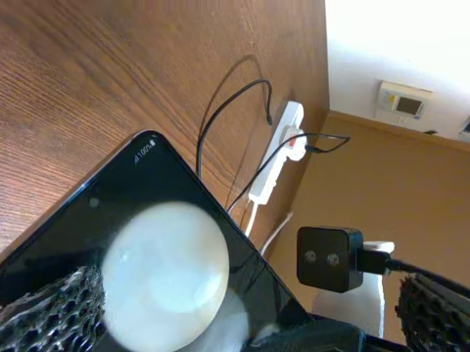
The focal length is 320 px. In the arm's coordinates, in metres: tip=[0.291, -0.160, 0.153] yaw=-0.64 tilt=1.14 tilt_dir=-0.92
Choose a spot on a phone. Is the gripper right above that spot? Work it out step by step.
Phone: pixel (144, 177)
Going straight down, the gripper lands at: (138, 237)
Error right in the picture ≈ 0.014 m
Error up in the picture ≈ 0.015 m
Picture right, in the arm's axes = (cos(yaw), sin(yaw)) = (cos(-0.64), sin(-0.64)) = (0.802, -0.597)
Picture up, in the arm's axes = (-sin(yaw), cos(yaw)) = (0.597, 0.802)
Move = error right × picture right + error up × picture up = 0.014 × (0.802, -0.597) + 0.015 × (0.597, 0.802) = (0.020, 0.004) m
New position = tip + move = (0.291, -0.160) + (0.020, 0.004) = (0.311, -0.156) m
Length of the move = √(0.020² + 0.004²) = 0.02040 m
Lined up (within 0.02 m)? 0.02040 ≥ 0.02, so no
